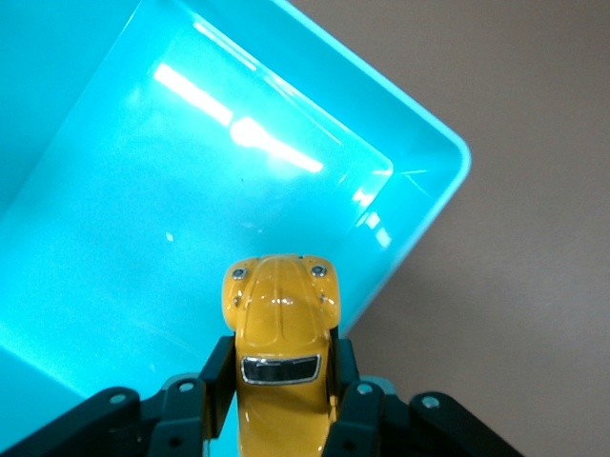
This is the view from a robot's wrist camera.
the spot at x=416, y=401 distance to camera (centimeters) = 11
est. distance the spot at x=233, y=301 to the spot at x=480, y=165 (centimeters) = 23
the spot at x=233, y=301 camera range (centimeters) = 15
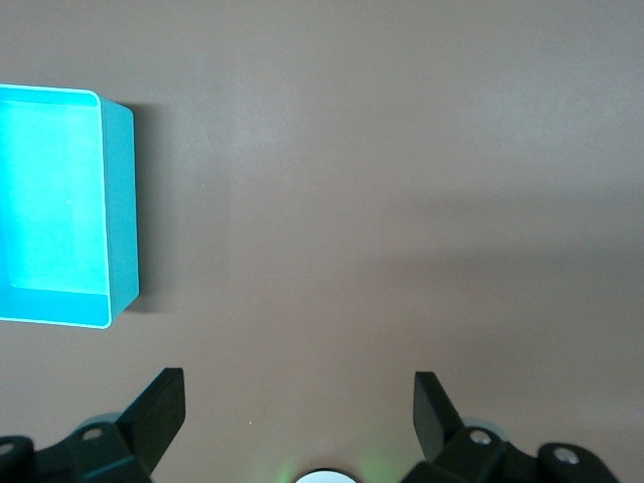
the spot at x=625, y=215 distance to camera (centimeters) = 59
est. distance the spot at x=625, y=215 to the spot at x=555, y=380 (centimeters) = 29
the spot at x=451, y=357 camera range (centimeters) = 65
